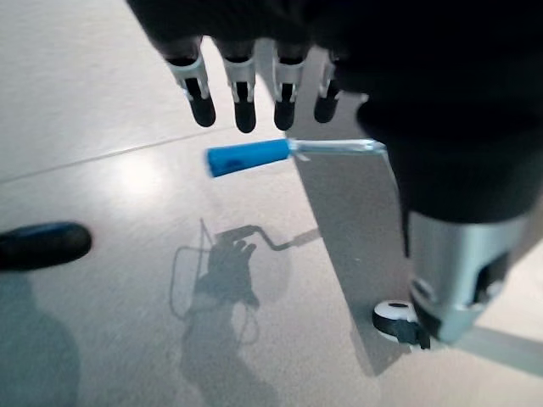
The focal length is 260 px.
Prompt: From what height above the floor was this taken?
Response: 518mm

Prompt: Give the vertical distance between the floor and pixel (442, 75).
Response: 482mm

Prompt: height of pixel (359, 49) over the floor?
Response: 474mm

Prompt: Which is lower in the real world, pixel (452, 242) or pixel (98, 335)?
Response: pixel (98, 335)

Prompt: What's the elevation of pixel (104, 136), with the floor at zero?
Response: 0mm

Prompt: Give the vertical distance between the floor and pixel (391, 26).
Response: 481mm

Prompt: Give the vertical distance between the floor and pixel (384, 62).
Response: 476mm

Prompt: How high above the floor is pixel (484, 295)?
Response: 428mm

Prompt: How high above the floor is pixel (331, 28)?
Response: 473mm

